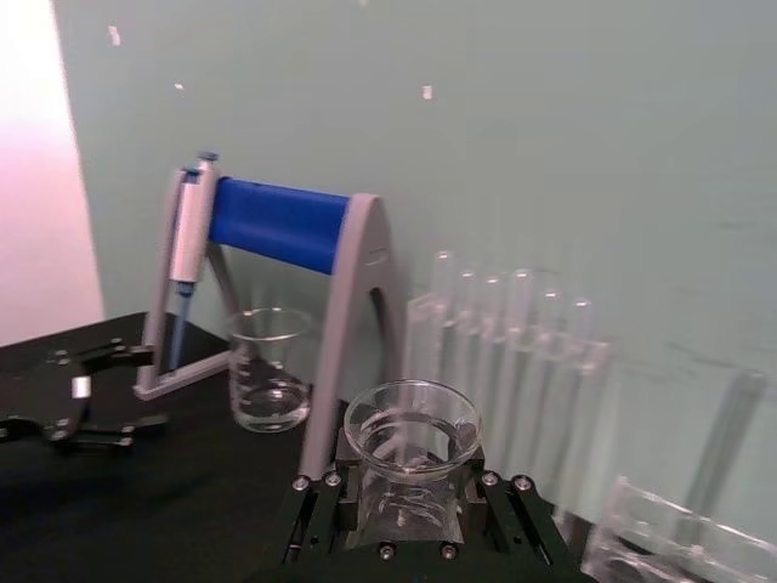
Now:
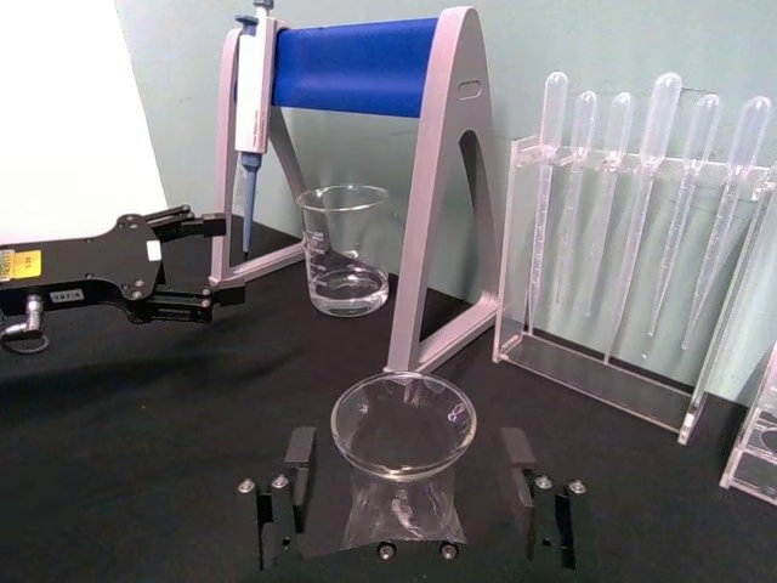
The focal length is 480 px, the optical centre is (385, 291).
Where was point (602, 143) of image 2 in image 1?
[480, 310]
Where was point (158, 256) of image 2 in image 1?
[85, 393]
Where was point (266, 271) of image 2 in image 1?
[193, 380]
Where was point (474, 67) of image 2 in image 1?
[379, 240]
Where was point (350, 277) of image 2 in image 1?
[273, 391]
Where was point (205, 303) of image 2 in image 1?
[126, 440]
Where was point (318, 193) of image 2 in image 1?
[248, 314]
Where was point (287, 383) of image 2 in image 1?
[201, 506]
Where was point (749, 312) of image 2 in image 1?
[602, 449]
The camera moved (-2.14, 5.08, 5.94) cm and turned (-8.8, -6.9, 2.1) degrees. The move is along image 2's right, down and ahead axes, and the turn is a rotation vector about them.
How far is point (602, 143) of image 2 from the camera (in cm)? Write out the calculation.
Same point in image 1: (480, 310)
Lens distortion: small
Without the rotation = (480, 310) rotated by (8.8, 6.9, -2.1) degrees = (542, 231)
Parallax in y = 231 − 143 = 88 px
Pixels from centre = 231 − 291 = -60 px
Depth = (focal length × move down − pixels from centre × move ahead) / parallax = (480 × 5.08 − (-60) × 5.94) / 88 = (2438.4 − (-356.4)) / 88 = 2794.8 / 88 = 31.8 cm
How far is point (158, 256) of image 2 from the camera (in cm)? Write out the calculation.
Same point in image 1: (85, 393)
Lens distortion: small
Without the rotation = (85, 393) rotated by (8.8, 6.9, -2.1) degrees = (168, 323)
Parallax in y = 323 − 256 = 67 px
Pixels from centre = 323 − 291 = 32 px
Depth = (focal length × move down − pixels from centre × move ahead) / parallax = (480 × 5.08 − 32 × 5.94) / 67 = (2438.4 − 190.08) / 67 = 2248.32 / 67 = 33.6 cm
